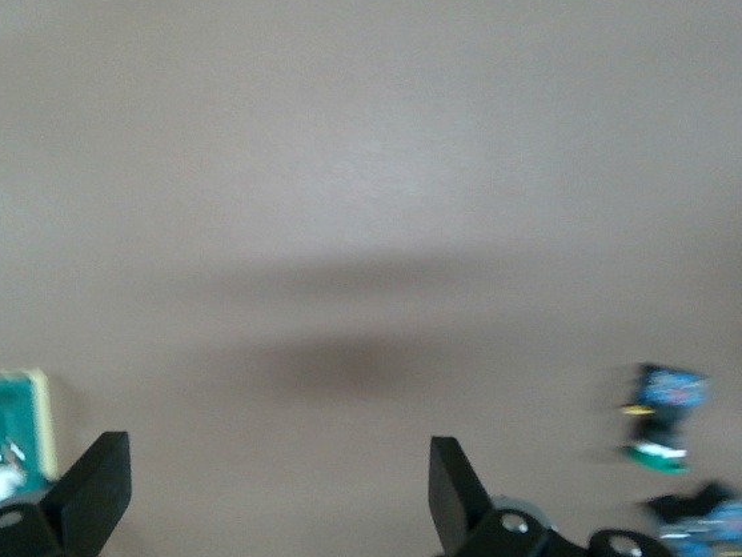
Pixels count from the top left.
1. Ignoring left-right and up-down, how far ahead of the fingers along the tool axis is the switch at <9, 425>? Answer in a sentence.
Measured along the approach axis, the fingertips are short of the switch at <9, 425> by 25.3 cm.
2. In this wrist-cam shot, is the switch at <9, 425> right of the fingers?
no
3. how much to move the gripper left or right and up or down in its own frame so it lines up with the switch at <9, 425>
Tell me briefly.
Shift 24.4 cm to the left and 10.7 cm down.
